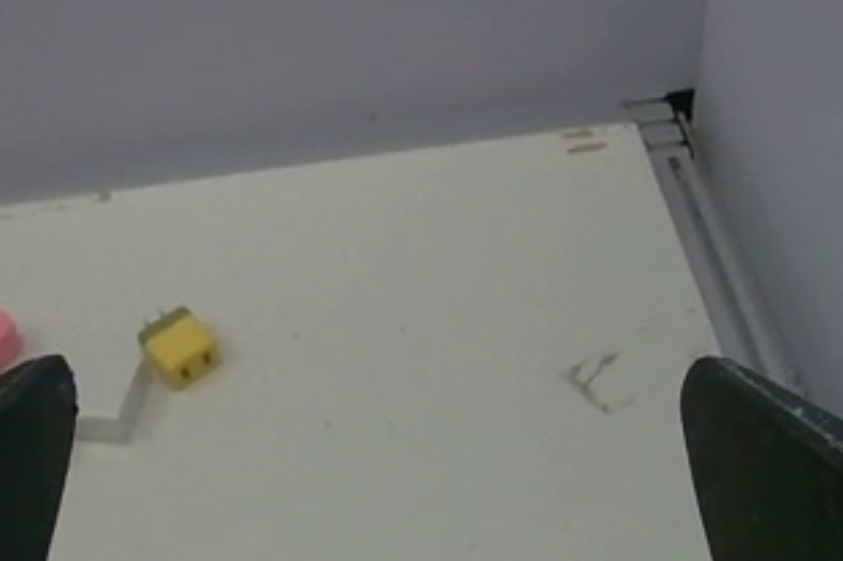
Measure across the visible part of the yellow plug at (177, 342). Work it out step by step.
Real size ~ 4.8 cm
Edge pixels: (162, 318), (198, 375)
Apparent size = sqrt((198 - 162)**2 + (375 - 318)**2) = 67 px
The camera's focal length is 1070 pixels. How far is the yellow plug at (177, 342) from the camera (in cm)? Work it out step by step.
Depth = focal length * real size / apparent size = 1070 * 4.8 / 67 = 76.7 cm
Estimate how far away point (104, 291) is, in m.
0.811
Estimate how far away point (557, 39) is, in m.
0.861
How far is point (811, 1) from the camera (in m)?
0.645
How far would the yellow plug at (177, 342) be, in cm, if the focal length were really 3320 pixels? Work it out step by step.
Depth = focal length * real size / apparent size = 3320 * 4.8 / 67 = 237.9 cm
